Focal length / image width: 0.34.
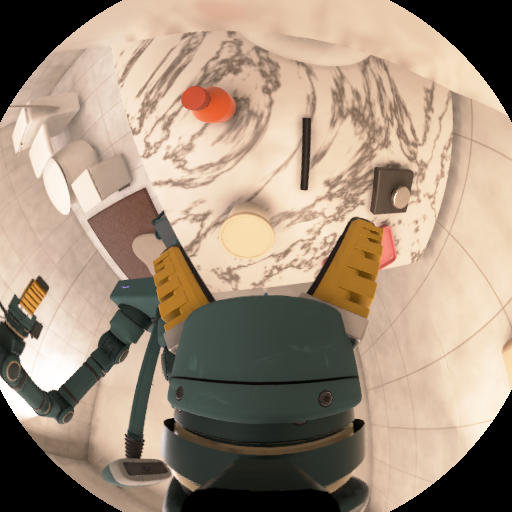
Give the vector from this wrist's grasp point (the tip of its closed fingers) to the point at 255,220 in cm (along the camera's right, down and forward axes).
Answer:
(-0.7, -5.5, 17.8)

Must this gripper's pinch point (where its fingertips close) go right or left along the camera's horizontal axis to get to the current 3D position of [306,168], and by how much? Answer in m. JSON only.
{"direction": "right", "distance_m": 0.086}

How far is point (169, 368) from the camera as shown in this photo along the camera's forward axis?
0.342 meters

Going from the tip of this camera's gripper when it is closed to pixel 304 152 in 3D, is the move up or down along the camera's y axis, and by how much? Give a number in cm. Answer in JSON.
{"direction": "up", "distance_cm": 17.6}

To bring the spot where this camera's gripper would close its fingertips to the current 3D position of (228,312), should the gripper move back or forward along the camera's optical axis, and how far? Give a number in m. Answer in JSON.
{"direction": "back", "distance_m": 0.074}

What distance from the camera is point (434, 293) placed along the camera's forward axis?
15.01 inches

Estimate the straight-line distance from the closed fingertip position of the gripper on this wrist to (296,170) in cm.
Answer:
24.9

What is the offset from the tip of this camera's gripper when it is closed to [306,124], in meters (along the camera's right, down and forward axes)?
(0.079, -0.215, 0.107)

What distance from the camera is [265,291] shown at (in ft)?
5.055

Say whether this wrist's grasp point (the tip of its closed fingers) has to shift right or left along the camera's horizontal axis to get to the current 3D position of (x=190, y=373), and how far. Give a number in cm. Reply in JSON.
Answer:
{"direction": "left", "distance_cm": 2.2}

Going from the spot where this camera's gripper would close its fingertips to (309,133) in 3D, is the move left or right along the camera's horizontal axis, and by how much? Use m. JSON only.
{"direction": "right", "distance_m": 0.086}

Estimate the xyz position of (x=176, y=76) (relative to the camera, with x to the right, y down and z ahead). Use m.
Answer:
(-0.142, -0.321, 0.166)

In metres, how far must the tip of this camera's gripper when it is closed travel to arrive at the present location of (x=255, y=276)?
0.384

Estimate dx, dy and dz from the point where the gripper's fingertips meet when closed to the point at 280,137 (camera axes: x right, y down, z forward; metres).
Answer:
(0.038, -0.204, 0.139)

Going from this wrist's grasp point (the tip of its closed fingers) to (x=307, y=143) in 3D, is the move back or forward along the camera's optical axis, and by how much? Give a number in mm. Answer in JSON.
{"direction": "forward", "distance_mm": 131}

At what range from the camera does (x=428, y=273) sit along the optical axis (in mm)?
419

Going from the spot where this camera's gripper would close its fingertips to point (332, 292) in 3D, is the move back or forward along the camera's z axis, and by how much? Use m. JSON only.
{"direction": "back", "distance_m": 0.057}

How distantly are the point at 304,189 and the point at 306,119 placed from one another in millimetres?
134
